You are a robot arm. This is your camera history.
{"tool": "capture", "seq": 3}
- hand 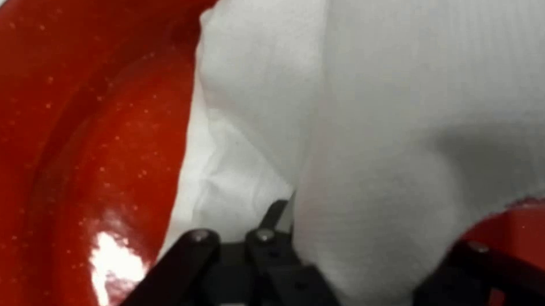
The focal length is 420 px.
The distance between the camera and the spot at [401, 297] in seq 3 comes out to 4.2 inches.
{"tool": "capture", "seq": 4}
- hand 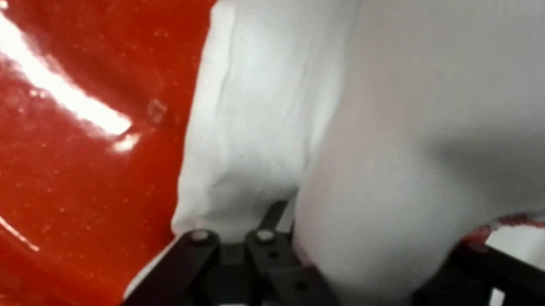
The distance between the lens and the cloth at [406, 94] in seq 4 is 3.9 inches.
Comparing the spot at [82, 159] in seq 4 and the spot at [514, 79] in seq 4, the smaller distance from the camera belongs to the spot at [514, 79] in seq 4.
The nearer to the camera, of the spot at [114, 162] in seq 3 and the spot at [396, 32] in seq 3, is the spot at [396, 32] in seq 3.
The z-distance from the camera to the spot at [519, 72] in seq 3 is 3.3 inches.
